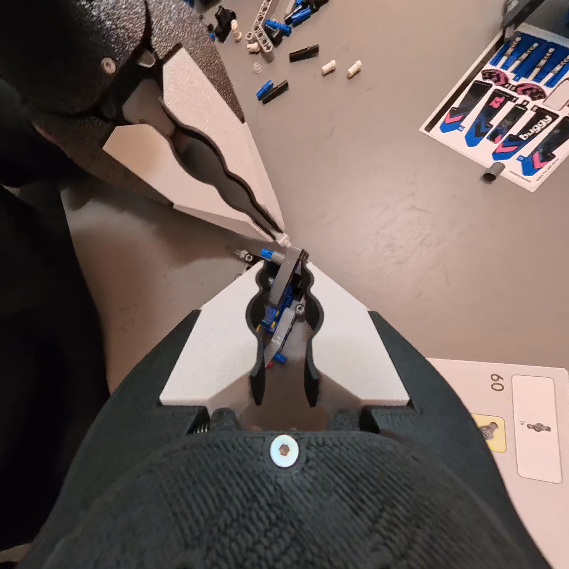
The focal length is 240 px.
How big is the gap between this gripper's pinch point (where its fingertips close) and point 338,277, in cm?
4.5

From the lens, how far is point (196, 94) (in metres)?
0.121

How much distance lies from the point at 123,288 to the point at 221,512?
23.4 centimetres

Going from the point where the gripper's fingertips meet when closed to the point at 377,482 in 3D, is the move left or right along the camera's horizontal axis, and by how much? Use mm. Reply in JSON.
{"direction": "right", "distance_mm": 18}

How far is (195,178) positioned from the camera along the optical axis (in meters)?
0.133

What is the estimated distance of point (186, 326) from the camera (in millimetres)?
86

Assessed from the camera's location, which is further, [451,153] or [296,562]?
[451,153]

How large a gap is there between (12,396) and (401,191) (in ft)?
1.024

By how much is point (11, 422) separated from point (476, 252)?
0.338 metres

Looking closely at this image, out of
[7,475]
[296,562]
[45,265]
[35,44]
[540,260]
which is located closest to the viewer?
[296,562]

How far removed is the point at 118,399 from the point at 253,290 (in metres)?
0.059

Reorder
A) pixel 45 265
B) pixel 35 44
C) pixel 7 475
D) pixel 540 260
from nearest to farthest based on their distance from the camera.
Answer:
pixel 35 44 < pixel 540 260 < pixel 7 475 < pixel 45 265

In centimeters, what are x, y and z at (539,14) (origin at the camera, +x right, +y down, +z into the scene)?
(16.0, -17.0, 15.0)

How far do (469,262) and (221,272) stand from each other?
17.5 centimetres

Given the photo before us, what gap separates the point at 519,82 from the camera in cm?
14.9

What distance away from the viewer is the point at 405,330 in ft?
0.516

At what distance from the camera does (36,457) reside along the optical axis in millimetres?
189

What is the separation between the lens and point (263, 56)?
7.99 inches

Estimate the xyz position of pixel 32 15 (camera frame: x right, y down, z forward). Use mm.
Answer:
(-105, -112, 99)

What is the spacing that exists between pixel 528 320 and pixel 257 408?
0.183 meters

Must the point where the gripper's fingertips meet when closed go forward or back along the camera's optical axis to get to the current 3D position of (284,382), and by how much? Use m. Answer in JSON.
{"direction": "forward", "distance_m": 0.024}

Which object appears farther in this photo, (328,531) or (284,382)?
(284,382)

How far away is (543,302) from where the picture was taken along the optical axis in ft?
0.454

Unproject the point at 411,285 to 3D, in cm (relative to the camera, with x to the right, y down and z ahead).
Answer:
(8.5, 0.1, 15.9)

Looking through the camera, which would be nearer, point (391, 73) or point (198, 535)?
point (198, 535)

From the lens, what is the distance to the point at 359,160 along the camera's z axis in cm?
17.4

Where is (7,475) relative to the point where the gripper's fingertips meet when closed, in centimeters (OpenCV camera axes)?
(-20.0, 15.2, 1.9)
